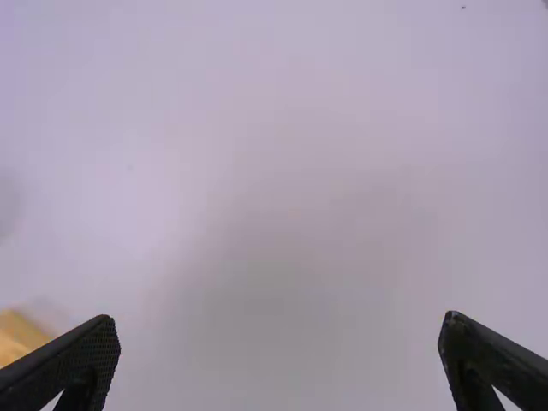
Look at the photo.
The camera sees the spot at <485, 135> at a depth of 9.2 inches.
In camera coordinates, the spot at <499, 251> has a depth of 9.1 inches.
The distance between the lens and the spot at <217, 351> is 8.0 inches.
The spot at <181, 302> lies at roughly 7.9 inches from the camera.
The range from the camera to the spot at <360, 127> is 8.7 inches.
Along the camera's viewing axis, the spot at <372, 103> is 8.7 inches out.
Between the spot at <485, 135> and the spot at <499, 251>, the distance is 3.2 inches.
